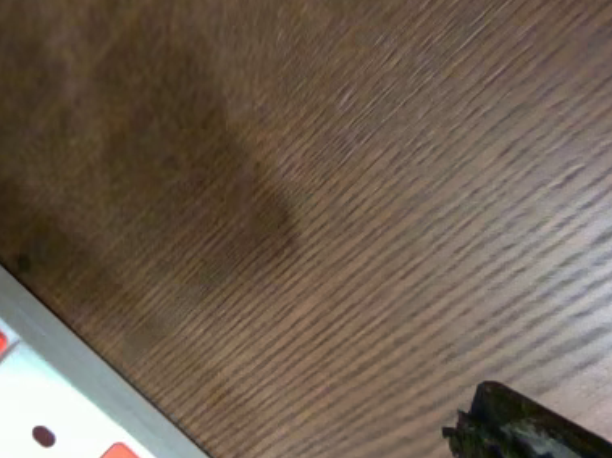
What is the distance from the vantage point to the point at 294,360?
15.3 cm

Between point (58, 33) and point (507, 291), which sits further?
point (507, 291)

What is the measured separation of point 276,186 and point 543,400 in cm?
9.5

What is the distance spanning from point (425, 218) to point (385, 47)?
0.145 feet

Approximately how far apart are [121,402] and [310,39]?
0.360 ft

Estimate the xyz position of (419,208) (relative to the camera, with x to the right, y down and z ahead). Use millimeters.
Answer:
(28, -5, 141)

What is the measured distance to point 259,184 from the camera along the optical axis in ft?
0.454

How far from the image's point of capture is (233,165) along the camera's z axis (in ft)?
0.448

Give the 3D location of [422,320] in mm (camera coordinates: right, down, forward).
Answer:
(31, 25, 150)

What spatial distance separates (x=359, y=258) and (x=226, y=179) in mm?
41

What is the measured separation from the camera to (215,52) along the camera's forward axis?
0.422 ft

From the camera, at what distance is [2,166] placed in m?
0.135

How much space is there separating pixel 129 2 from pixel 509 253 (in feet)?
0.382

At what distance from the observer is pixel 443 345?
5.99 inches

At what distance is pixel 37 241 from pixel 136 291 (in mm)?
32

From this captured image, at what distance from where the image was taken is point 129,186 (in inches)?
5.41

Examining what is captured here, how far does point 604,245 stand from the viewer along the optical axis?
0.145 metres

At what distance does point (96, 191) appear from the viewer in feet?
0.452

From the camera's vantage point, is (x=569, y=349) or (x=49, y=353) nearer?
(x=49, y=353)

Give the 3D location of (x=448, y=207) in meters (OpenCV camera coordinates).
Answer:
(0.035, -0.006, 0.141)
